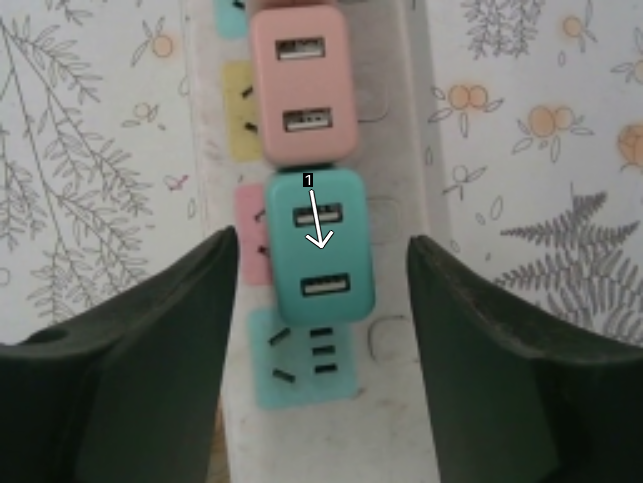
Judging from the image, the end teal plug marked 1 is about 0.040 m long.
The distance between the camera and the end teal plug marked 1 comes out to 0.131 m.
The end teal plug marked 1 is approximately 0.026 m in width.
